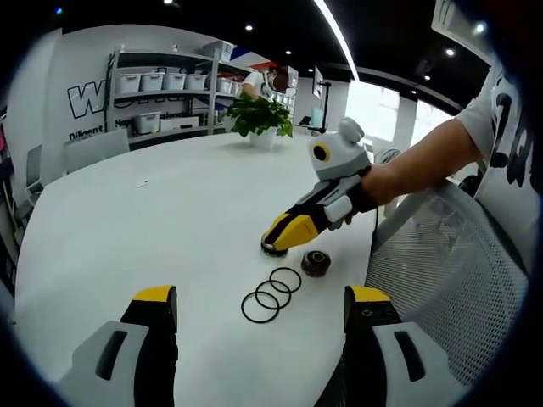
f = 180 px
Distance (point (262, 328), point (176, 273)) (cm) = 13.6
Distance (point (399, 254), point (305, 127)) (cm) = 208.4
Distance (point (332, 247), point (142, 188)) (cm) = 50.0
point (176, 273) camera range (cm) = 21.3
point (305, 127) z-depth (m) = 2.030
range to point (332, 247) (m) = 0.297
